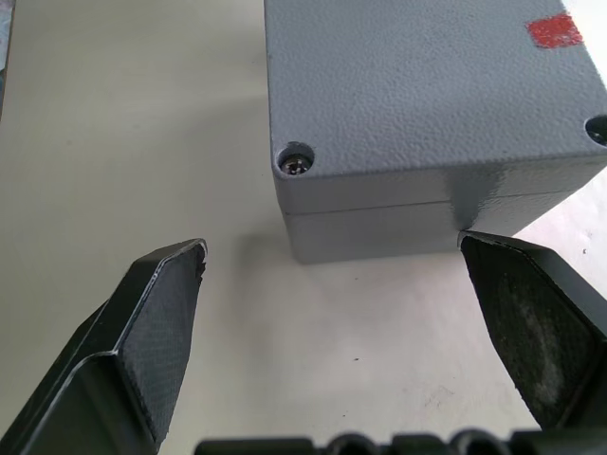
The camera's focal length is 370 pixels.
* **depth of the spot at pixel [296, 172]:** 73 millimeters
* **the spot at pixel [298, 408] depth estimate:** 103 millimeters
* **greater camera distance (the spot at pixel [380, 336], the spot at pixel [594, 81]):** The spot at pixel [380, 336]
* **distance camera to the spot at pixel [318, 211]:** 85 millimeters
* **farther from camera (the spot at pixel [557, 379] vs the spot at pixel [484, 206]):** The spot at pixel [484, 206]
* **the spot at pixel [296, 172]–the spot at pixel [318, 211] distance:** 15 millimeters
